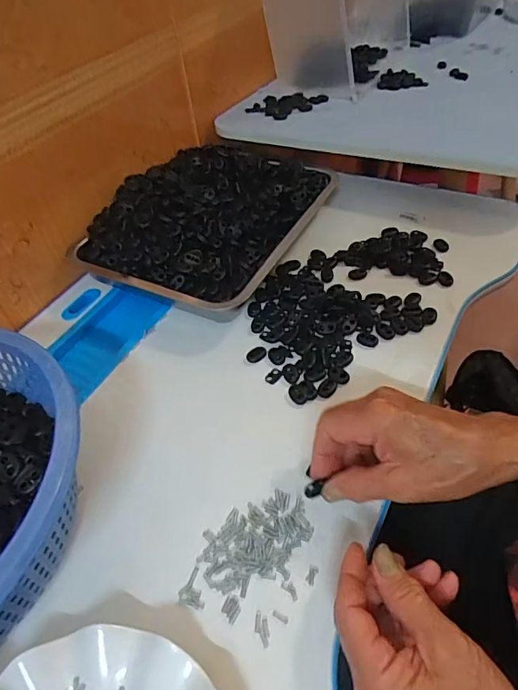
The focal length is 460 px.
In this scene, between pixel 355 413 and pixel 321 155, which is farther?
pixel 321 155

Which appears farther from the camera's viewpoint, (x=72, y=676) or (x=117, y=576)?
(x=117, y=576)

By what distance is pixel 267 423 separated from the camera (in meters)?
0.420

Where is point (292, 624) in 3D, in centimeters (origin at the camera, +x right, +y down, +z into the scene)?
(2.3, 18.6, 30.8)

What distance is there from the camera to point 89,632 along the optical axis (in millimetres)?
297

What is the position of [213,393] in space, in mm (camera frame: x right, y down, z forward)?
(-44, 47, 447)

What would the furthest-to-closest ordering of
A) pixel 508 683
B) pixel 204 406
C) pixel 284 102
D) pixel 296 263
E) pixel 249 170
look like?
pixel 284 102 > pixel 249 170 > pixel 296 263 > pixel 204 406 > pixel 508 683

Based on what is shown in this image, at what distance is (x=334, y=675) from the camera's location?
287mm

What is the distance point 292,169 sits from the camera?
2.035 feet

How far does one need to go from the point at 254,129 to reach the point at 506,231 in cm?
37.1

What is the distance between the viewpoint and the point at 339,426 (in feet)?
1.012

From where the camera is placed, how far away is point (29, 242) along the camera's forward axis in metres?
0.510

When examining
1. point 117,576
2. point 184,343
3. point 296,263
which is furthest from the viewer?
point 296,263

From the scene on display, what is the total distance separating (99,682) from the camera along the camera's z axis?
287mm

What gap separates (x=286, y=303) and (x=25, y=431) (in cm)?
28.4

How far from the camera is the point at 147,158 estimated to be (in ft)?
2.053

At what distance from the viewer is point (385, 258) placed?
547mm

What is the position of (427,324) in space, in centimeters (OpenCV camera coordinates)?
(17.3, -2.2, 47.4)

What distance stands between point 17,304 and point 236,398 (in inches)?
11.07

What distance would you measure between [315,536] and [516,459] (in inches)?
5.87

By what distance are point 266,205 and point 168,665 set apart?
478 millimetres

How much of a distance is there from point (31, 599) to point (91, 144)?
478mm

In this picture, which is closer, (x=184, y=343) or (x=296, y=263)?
(x=184, y=343)
